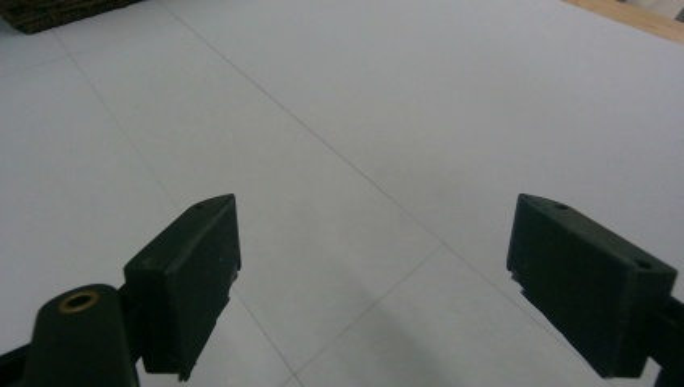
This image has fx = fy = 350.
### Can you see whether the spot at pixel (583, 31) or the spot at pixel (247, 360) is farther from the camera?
spot at pixel (583, 31)

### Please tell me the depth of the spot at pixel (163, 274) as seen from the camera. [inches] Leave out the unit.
2.4

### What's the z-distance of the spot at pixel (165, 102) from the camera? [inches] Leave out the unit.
9.6

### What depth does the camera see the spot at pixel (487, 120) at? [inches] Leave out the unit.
9.2

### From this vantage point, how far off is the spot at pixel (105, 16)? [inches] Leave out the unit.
12.3

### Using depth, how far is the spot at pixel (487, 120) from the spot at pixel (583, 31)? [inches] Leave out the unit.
6.4

